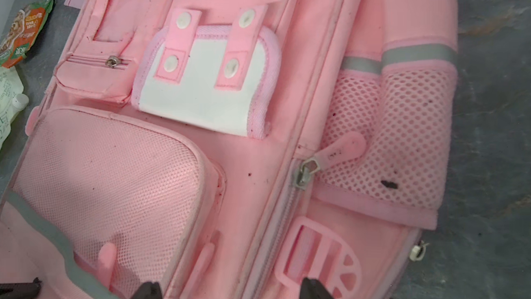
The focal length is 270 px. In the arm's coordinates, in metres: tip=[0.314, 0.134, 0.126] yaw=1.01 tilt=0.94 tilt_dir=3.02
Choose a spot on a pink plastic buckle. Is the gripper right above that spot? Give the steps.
Pink plastic buckle: pixel (316, 257)
Going straight down, the gripper lands at: (278, 276)
Gap right in the picture ≈ 0.019 m
Gap up in the picture ≈ 0.009 m
Picture right, in the arm's axes = (cos(yaw), sin(yaw)) = (cos(1.01), sin(1.01)) = (0.532, 0.847)
Picture up, in the arm's axes = (-sin(yaw), cos(yaw)) = (-0.847, 0.532)
Move = gap right * picture right + gap up * picture up = 0.019 * (0.532, 0.847) + 0.009 * (-0.847, 0.532) = (0.002, 0.021) m
New position = tip + move = (0.314, 0.134) + (0.002, 0.021) = (0.316, 0.155) m
Distance to move = sqrt(0.002^2 + 0.021^2) = 0.021 m
Lined up (within 0.02 m)? 0.021 >= 0.02, so no
